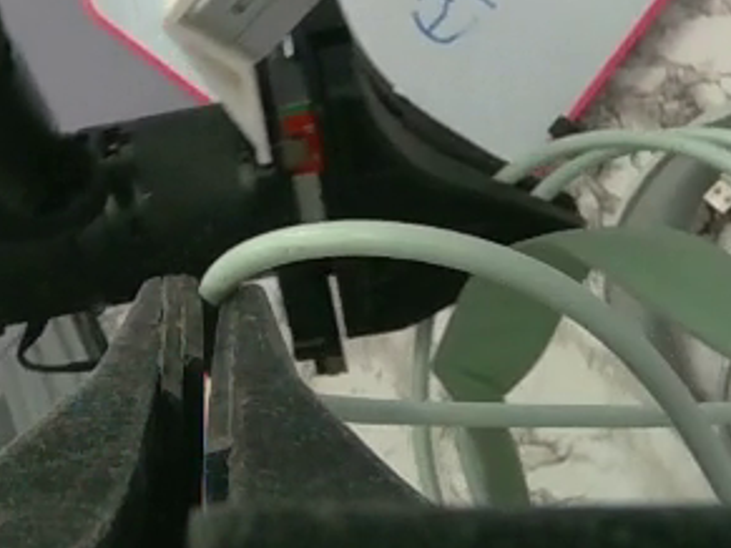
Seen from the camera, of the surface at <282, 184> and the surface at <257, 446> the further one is the surface at <282, 184>.
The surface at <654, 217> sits 59 centimetres from the camera.
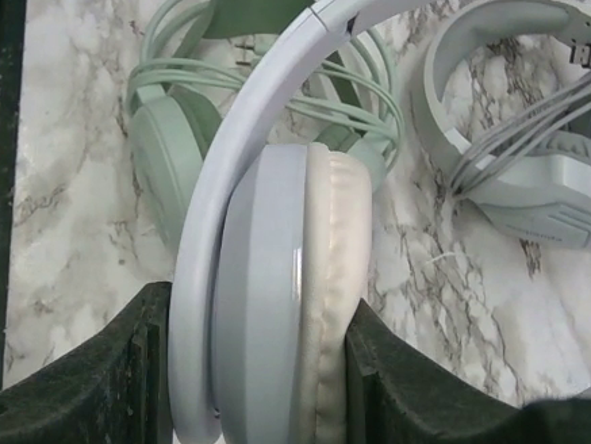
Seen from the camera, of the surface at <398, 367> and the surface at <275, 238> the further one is the surface at <275, 238>.
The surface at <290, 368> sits 12 centimetres from the camera.
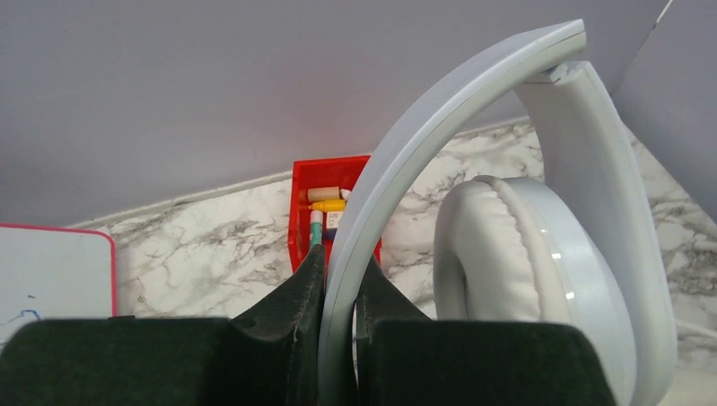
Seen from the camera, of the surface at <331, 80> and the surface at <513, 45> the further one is the surface at <331, 80>.
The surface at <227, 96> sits 50 centimetres from the camera.
